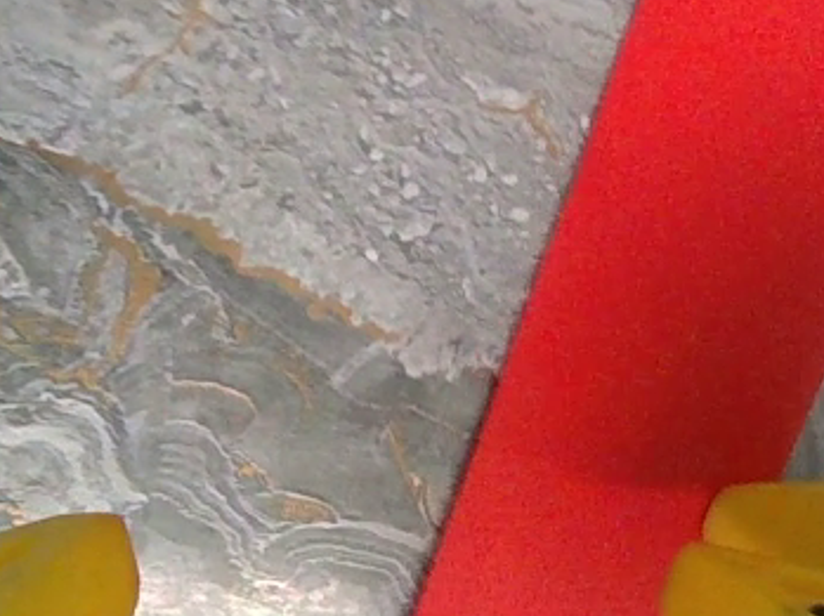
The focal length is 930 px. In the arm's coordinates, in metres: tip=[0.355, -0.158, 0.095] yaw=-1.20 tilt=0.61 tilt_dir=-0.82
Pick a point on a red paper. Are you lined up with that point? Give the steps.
Red paper: pixel (763, 119)
Going straight down, the gripper lands at: (256, 330)
Gap right in the image ≈ 0.118 m
Gap up in the image ≈ 0.027 m
Image right, in the arm's axes = (cos(yaw), sin(yaw)) = (cos(-1.20), sin(-1.20)) = (0.362, -0.932)
Image up, in the arm's axes = (-sin(yaw), cos(yaw)) = (0.932, 0.362)
Move = gap right * image right + gap up * image up = 0.118 * (0.362, -0.932) + 0.027 * (0.932, 0.362) = (0.068, -0.100) m
New position = tip + move = (0.355, -0.158) + (0.068, -0.100) = (0.423, -0.258) m
Distance to move = sqrt(0.068^2 + (-0.100)^2) = 0.121 m
Lined up (within 0.02 m)? 0.121 >= 0.02, so no
